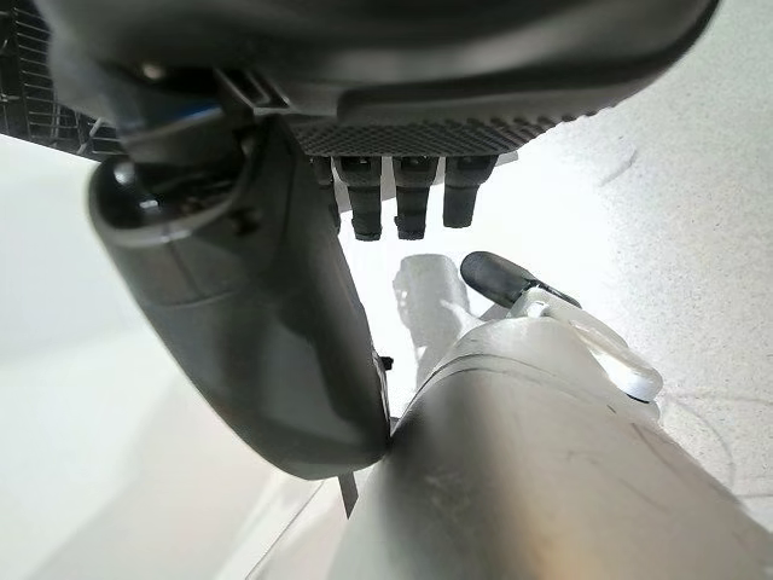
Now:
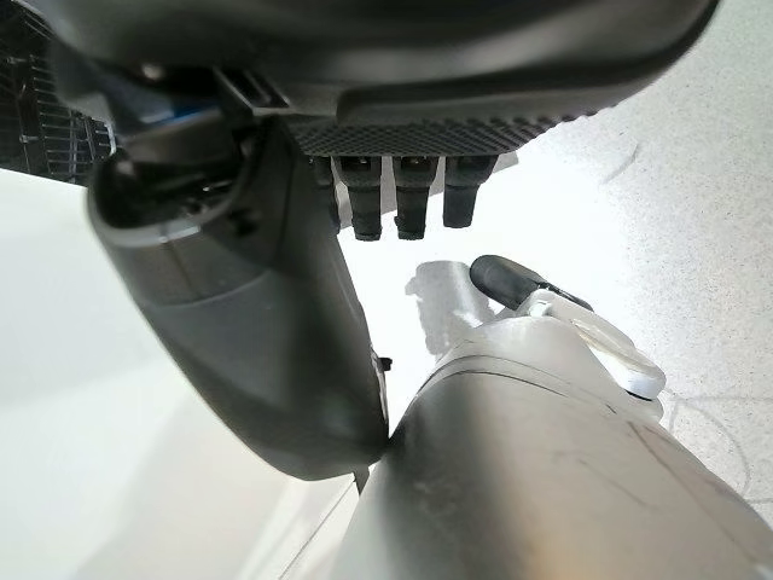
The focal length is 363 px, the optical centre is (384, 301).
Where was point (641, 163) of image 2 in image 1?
[638, 169]
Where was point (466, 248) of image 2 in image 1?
[461, 242]
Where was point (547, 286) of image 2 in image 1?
[537, 284]
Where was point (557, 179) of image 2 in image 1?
[555, 179]
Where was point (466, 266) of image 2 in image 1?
[457, 261]
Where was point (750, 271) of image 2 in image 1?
[733, 282]
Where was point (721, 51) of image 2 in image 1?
[724, 62]
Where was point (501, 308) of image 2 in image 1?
[491, 304]
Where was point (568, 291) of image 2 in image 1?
[558, 289]
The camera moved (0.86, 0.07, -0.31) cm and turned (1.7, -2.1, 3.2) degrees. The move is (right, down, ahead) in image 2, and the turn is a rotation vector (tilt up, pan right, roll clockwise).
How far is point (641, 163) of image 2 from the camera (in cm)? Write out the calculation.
Same point in image 1: (638, 169)
Lens distortion: small
Without the rotation = (638, 169) rotated by (-1.7, 2.1, -3.2) degrees = (648, 163)
Parallax in x = 648 − 641 = 7 px, too small to triangulate
Depth by eye ≈ 59.6 cm
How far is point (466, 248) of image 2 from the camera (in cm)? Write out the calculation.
Same point in image 1: (461, 242)
Lens distortion: small
Without the rotation = (461, 242) rotated by (-1.7, 2.1, -3.2) degrees = (471, 248)
Parallax in x = 471 − 466 = 5 px, too small to triangulate
Depth by eye ≈ 62.9 cm
